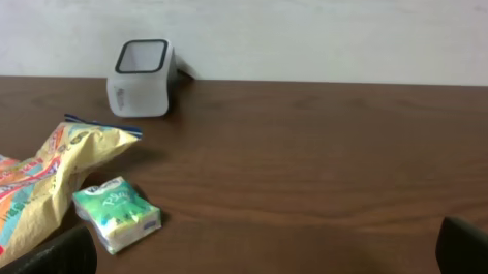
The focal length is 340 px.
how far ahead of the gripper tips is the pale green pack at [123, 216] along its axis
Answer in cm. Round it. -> 16 cm
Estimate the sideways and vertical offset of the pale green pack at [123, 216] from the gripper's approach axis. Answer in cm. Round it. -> 12 cm to the left; 12 cm down
